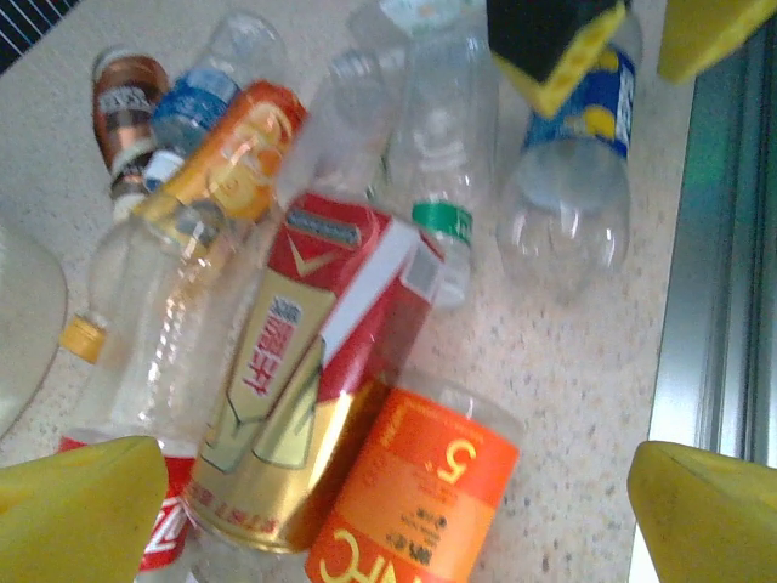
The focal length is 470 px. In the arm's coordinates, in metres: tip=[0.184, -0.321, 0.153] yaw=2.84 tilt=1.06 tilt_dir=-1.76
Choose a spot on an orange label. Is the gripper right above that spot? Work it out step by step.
Orange label: at (410, 516)
Spot straight below the gripper: (443, 519)
Gap right in the image ≈ -0.011 m
Gap up in the image ≈ 0.001 m
Image right, in the arm's axes = (cos(yaw), sin(yaw)) = (cos(2.84), sin(2.84)) = (-0.955, 0.297)
Image up, in the arm's axes = (-sin(yaw), cos(yaw)) = (-0.297, -0.955)
Move = gap right × image right + gap up × image up = -0.011 × (-0.955, 0.297) + 0.001 × (-0.297, -0.955) = (0.010, -0.004) m
Target = tip + move = (0.184, -0.321) + (0.010, -0.004) = (0.194, -0.325) m
Distance to move = √(0.010² + (-0.004)²) = 0.011 m
Lined up (within 0.02 m)? 0.011 < 0.02, so yes
